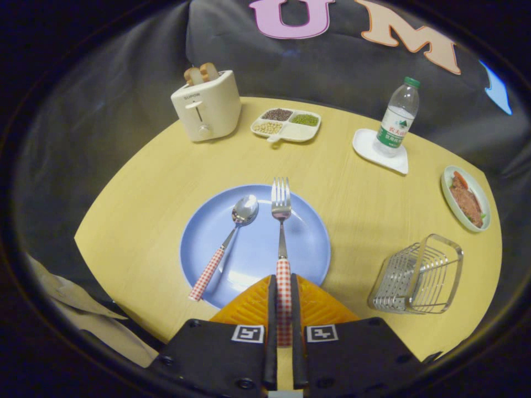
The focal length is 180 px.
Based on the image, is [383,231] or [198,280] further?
[383,231]

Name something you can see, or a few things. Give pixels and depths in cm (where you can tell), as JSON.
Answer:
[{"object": "yellow wooden table", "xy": [150, 182], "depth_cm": 38.3}, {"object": "steel fork", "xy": [281, 232]}, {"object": "wire cutlery holder", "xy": [418, 277]}, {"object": "round blue plate", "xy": [304, 243], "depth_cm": 24.2}]

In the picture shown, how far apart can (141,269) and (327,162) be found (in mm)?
438

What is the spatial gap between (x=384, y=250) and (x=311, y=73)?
24.70 inches

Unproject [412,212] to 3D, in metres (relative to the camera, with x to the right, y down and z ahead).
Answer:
(0.267, 0.026, 0.252)

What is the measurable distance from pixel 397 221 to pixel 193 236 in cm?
33.7

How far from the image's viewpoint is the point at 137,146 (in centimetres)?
74.5

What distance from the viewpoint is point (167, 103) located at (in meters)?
0.666

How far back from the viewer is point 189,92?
29.9cm

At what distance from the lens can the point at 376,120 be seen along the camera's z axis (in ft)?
1.599

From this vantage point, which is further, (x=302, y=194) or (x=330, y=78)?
(x=330, y=78)

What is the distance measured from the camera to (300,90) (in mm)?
535

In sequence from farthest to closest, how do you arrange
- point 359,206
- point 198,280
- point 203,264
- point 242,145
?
point 242,145, point 359,206, point 203,264, point 198,280

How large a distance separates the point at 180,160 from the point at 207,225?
241 mm

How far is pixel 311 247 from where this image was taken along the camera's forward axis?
23.5 cm

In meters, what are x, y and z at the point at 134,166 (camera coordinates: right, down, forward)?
(-0.405, -0.117, 0.440)

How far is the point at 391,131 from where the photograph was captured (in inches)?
11.20

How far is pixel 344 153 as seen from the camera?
0.355 meters
